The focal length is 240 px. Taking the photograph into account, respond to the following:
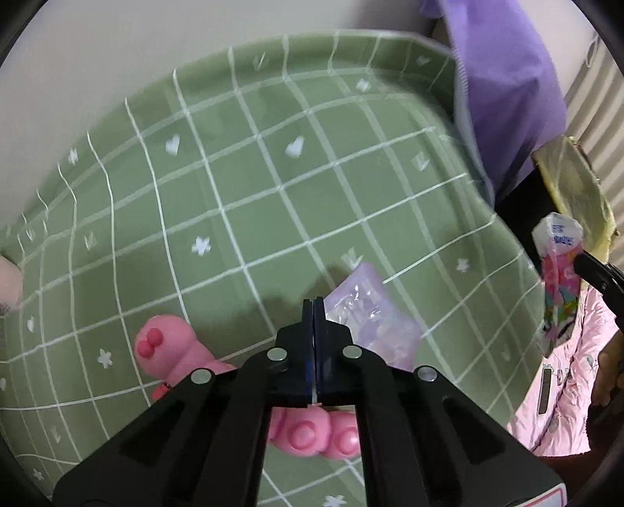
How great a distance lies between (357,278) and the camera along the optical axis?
14.7 cm

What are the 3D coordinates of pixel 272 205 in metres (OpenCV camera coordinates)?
(-0.027, -0.033, 0.173)

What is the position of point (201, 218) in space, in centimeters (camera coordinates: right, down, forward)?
(-7.8, -2.3, 16.1)

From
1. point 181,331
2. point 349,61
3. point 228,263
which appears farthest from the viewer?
point 349,61

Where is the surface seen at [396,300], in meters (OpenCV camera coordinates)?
(0.061, 0.035, 0.156)

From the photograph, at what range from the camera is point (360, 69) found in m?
0.18

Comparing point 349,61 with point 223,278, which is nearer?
point 223,278

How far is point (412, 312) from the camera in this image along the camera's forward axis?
6.06 inches

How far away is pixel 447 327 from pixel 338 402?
0.13 meters

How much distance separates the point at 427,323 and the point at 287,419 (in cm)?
11.5

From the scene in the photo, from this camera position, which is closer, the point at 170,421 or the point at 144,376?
the point at 170,421

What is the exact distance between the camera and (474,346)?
0.479ft

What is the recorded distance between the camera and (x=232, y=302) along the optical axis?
140mm

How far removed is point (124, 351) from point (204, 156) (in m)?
0.16

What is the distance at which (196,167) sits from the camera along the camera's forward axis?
6.73 inches

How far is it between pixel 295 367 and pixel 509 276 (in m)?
0.23

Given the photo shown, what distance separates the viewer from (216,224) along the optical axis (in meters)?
0.16

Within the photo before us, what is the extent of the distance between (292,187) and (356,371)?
0.14m

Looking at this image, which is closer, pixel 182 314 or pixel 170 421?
pixel 170 421

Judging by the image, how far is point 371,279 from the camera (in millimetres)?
149

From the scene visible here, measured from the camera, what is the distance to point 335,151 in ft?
0.57

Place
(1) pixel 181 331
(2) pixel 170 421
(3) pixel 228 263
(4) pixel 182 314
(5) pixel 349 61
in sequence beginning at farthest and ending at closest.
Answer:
(5) pixel 349 61
(3) pixel 228 263
(4) pixel 182 314
(1) pixel 181 331
(2) pixel 170 421

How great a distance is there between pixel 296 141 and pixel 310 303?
0.417 ft
